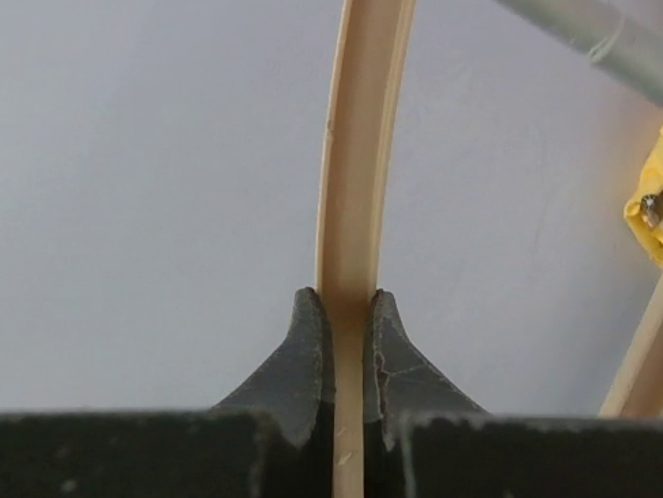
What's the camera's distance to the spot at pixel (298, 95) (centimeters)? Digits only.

60.6

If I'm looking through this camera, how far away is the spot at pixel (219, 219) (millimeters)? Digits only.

624

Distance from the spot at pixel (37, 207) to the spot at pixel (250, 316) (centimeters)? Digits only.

24.2

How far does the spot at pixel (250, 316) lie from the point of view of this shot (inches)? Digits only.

25.7

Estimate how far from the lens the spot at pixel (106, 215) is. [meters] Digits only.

0.609

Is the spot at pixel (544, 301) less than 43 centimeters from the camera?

no

